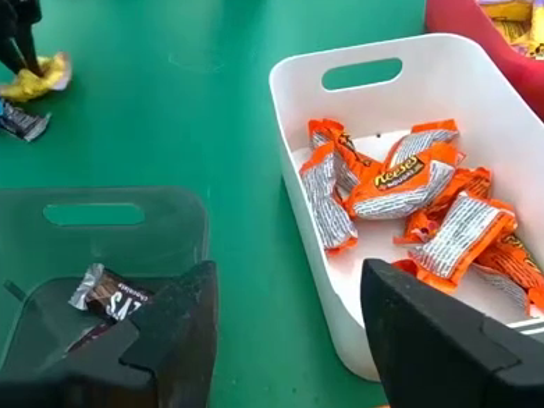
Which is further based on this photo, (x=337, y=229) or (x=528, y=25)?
(x=528, y=25)

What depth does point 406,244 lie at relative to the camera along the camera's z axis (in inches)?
11.21

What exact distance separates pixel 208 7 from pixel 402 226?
1.116ft

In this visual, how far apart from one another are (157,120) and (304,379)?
0.24 m

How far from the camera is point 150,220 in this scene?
24.4 centimetres

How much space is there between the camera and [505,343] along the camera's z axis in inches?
2.65

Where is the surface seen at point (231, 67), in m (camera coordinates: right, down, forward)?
(-0.039, -0.128, 0.426)

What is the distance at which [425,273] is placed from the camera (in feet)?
0.84

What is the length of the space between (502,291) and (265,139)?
19.9 centimetres

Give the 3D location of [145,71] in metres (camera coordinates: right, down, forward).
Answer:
(-0.122, -0.126, 0.427)

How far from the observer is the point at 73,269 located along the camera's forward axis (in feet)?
0.91

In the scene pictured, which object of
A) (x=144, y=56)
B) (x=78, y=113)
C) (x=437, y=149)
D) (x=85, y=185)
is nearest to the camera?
(x=437, y=149)

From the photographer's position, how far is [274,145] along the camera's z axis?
14.28 inches

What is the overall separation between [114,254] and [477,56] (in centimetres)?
25.8

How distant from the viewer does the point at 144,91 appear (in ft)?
1.34

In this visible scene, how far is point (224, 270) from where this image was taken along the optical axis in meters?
0.29

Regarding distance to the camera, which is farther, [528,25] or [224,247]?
[528,25]

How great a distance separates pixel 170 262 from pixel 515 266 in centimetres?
19.7

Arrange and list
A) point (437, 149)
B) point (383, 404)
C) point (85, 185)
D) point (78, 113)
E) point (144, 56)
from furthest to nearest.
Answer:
point (144, 56) → point (78, 113) → point (85, 185) → point (437, 149) → point (383, 404)

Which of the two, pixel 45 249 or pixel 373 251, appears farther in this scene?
pixel 373 251

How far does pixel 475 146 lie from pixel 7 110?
0.37m

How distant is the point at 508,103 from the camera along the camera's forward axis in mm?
273

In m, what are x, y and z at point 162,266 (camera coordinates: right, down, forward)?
(-0.069, 0.039, 0.277)
